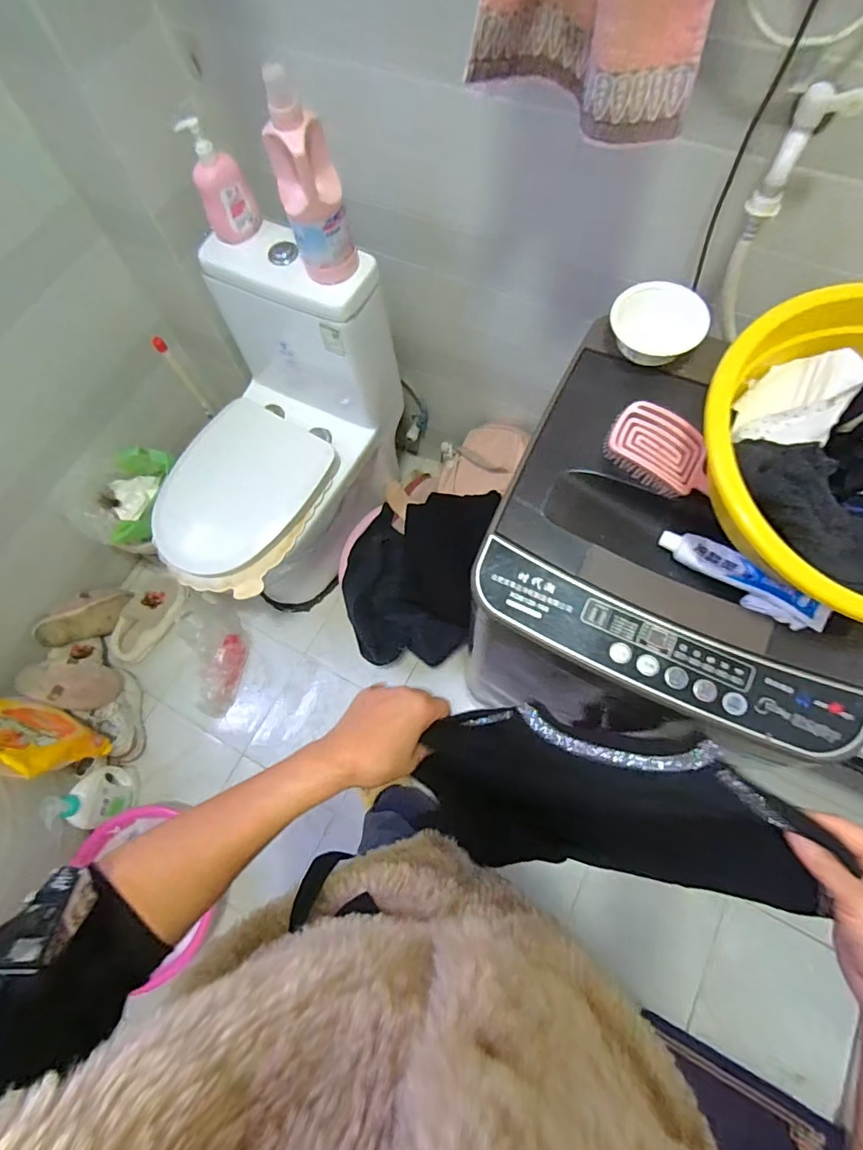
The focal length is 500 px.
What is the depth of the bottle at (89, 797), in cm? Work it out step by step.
Endpoints: (46, 824), (133, 773)
Actual span ≈ 24.1 cm
Apparent span = √((133 - 46)² + (824 - 773)²) = 101 px
Depth = focal length × actual span / apparent span = 500 × 24.1 / 101 = 119.3 cm
